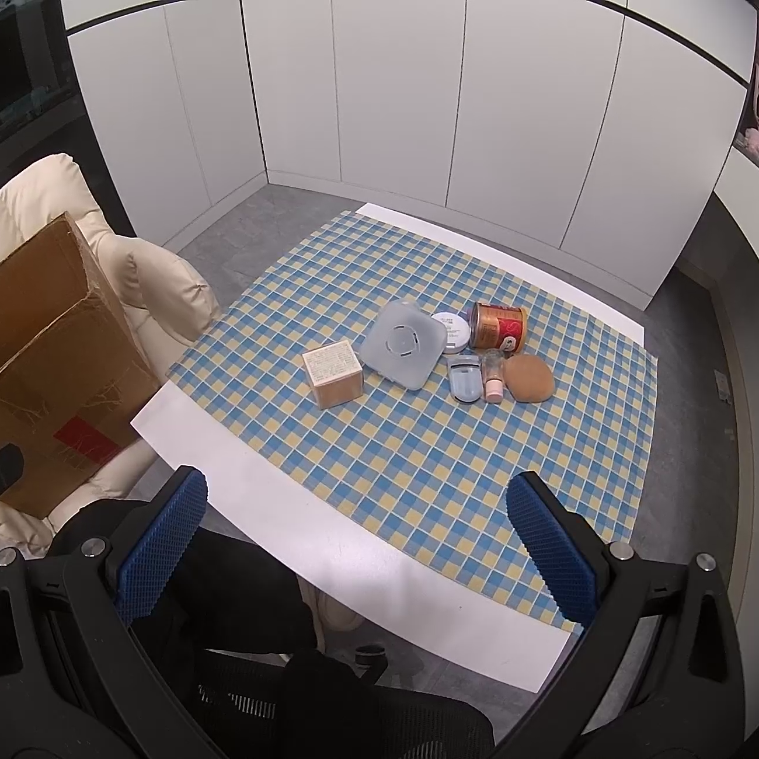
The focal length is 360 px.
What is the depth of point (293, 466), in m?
0.345
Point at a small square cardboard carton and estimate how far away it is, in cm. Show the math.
Position in the image: (332, 374)
Edges: (325, 346), (344, 402)
Size in pixels = √((344 − 325)² + (402 − 346)²) = 59 px
Physical size ≈ 6.2 cm
Distance from the camera = focal length × physical size ÷ size in pixels = 360 × 6.2 ÷ 59 = 37.8 cm
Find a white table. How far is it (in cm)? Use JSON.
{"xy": [247, 485], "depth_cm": 33.3}
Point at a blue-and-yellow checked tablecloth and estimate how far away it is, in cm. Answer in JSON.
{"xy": [411, 467], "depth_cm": 34.1}
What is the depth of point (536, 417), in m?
0.365
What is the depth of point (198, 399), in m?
0.389
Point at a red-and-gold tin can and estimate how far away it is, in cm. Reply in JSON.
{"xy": [498, 326], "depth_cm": 38.0}
